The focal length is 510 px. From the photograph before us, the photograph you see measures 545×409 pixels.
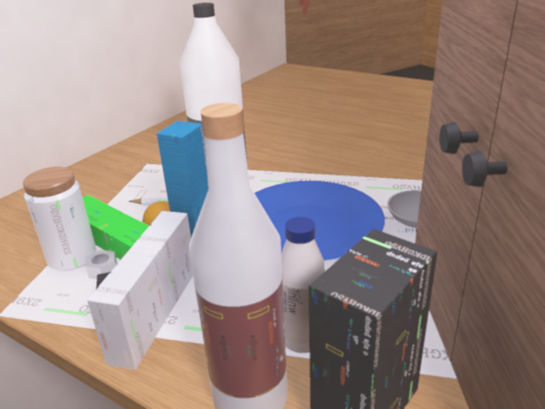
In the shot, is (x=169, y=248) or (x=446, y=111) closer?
(x=446, y=111)

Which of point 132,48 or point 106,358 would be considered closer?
point 106,358

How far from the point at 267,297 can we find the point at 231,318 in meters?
0.034

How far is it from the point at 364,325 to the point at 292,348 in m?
0.205

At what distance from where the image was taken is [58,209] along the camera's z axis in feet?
2.152

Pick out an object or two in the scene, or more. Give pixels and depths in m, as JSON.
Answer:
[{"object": "jar", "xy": [59, 217], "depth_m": 0.661}, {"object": "box", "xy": [370, 325], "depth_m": 0.367}, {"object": "bottle", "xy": [238, 275], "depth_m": 0.391}, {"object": "nut", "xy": [100, 263], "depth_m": 0.711}]

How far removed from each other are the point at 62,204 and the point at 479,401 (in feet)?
1.738

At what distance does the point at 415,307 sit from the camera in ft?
1.378

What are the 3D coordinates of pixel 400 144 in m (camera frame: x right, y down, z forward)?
(0.258, -0.121, 1.023)

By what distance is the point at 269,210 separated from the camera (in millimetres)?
811

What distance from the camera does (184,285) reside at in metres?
0.658

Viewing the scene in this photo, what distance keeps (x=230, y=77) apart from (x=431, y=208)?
0.344 m

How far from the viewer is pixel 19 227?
81.6cm

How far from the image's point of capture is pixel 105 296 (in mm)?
512

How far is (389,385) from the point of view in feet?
1.408

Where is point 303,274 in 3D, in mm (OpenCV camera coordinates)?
(31, 70, 504)

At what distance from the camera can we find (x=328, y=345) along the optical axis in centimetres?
40.9

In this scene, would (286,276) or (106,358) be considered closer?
(286,276)
